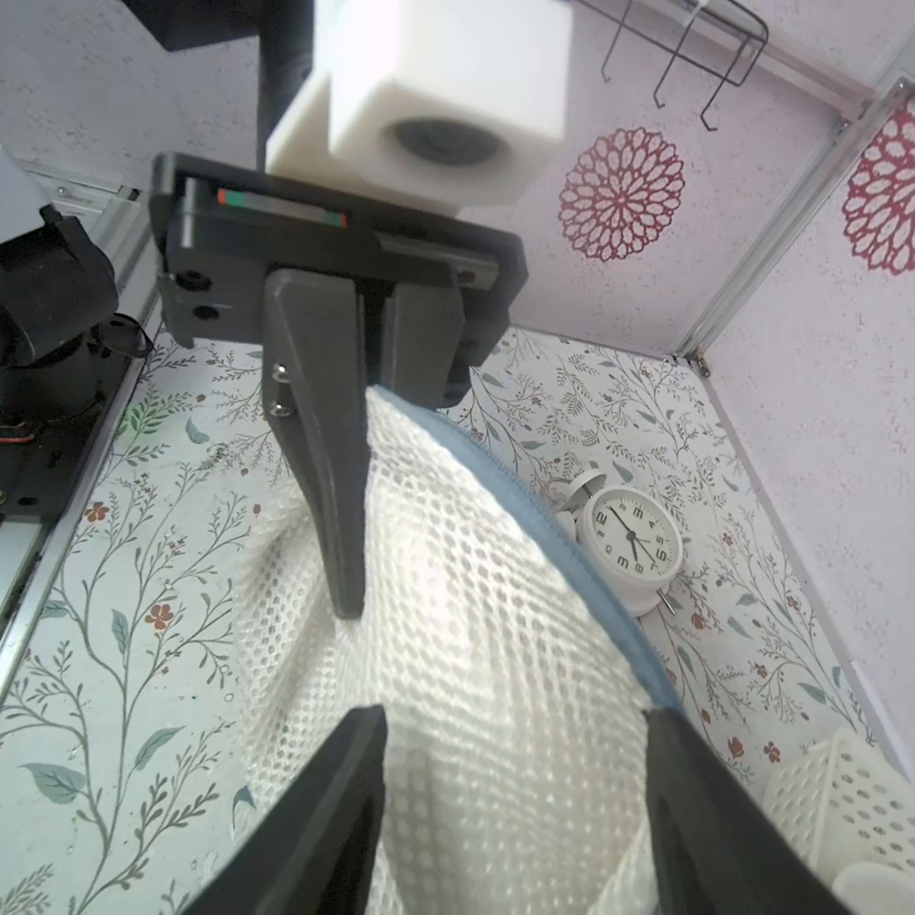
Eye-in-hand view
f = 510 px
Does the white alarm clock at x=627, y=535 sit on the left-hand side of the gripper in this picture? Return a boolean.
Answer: False
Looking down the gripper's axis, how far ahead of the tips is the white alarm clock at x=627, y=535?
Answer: 13.7 in
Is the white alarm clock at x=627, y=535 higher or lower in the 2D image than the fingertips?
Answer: Higher
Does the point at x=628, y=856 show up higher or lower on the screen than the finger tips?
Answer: Lower
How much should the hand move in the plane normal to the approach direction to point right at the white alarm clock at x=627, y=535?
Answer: Right 4.3 in, then down 8.0 in
